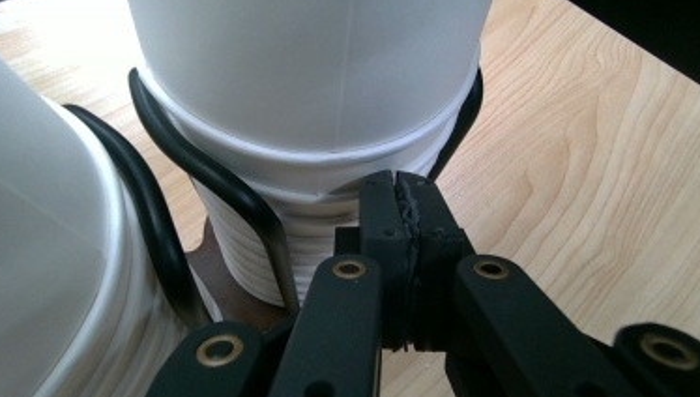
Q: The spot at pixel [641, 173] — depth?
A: About 11.1 inches
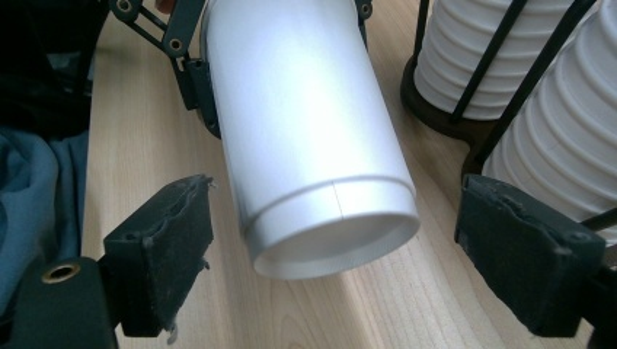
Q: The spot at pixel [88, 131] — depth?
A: About 11.6 inches
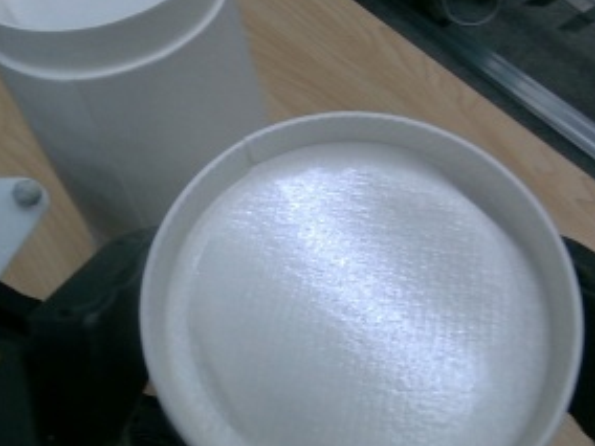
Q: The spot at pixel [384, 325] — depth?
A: About 2.9 inches
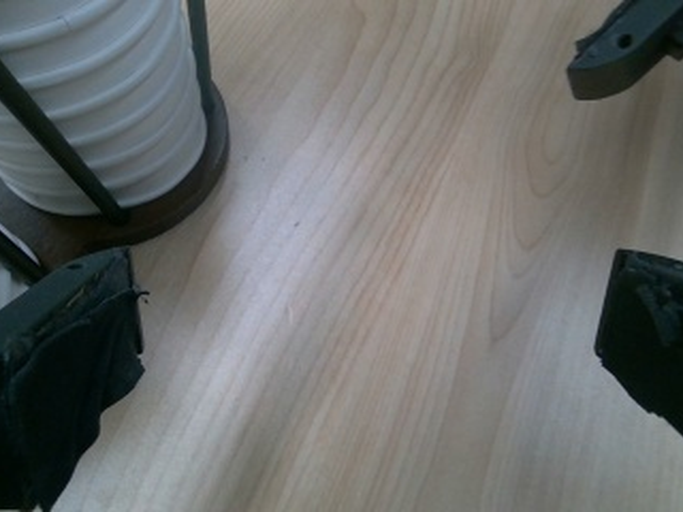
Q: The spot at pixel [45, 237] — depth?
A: About 6.9 inches
